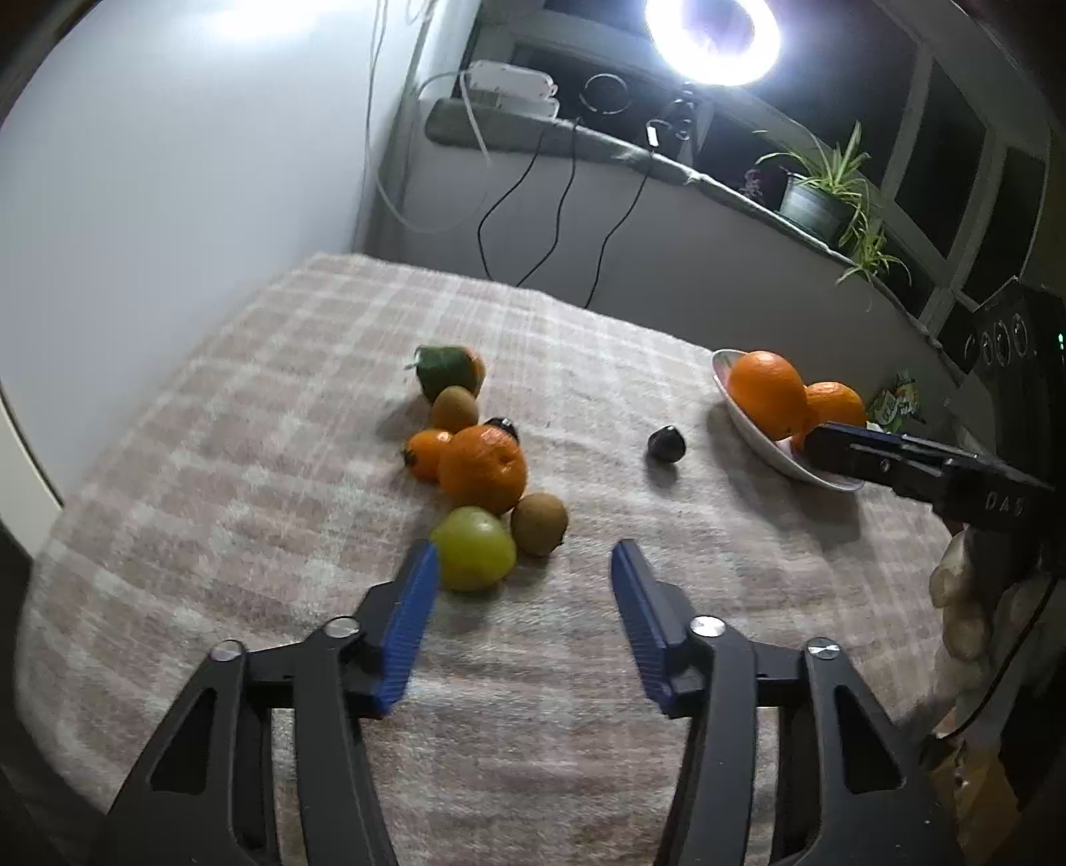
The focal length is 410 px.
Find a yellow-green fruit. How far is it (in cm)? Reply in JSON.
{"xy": [475, 548], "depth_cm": 14.7}
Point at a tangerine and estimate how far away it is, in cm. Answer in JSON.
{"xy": [482, 468], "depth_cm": 16.5}
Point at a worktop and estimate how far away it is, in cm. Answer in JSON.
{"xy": [267, 414], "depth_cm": 19.2}
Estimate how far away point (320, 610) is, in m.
0.13
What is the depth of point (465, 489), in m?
0.17
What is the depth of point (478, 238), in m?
0.59
